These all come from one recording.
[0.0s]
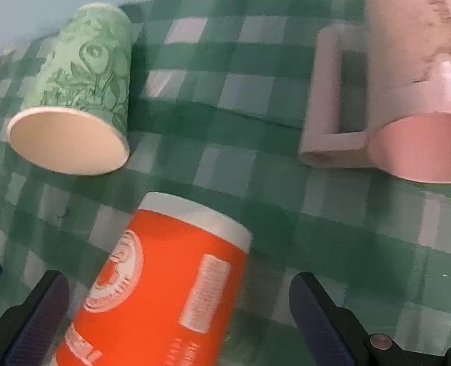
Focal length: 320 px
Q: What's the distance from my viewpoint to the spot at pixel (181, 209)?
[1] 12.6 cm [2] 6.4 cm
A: 1
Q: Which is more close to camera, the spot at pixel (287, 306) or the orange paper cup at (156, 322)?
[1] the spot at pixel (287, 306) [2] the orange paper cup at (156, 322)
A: 2
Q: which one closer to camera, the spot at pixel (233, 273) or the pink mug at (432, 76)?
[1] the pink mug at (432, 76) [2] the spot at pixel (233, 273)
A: 1
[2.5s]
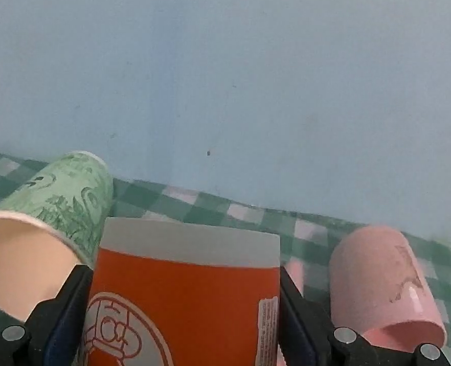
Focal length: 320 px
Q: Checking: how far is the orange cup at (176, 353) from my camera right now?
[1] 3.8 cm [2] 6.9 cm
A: 2
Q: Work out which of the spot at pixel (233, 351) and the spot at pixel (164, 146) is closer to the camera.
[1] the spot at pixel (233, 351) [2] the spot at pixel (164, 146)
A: 1
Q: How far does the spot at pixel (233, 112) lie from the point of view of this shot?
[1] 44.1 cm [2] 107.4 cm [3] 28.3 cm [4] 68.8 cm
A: 3
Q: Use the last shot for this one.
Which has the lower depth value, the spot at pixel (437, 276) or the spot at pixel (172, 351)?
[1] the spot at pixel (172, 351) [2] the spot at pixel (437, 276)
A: 1
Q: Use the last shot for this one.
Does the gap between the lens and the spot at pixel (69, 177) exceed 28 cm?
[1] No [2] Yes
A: 1
